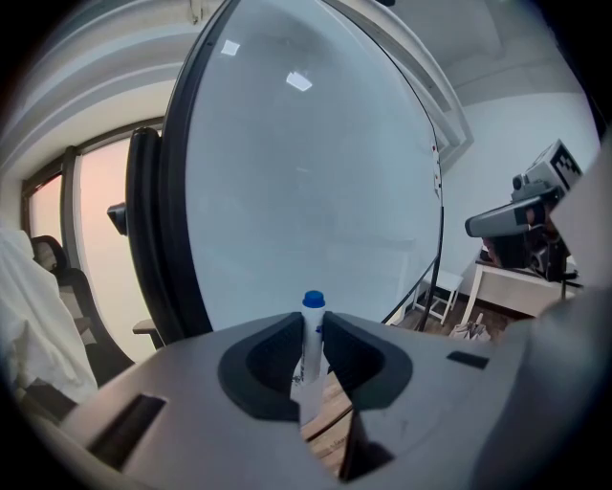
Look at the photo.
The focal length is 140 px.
Range to pixel (309, 323) (inches)?
Answer:
4.1 inches.
Guess how far the blue cap at (314, 300) is from the lens. (Unit: inches)
Answer:
4.2 inches.
Depth estimate for pixel (289, 113), please. (Unit: inches)
Answer:
4.4 inches.
Pixel (322, 266) or pixel (207, 201): which one is farther away from the camera?
Answer:
Pixel (322, 266).
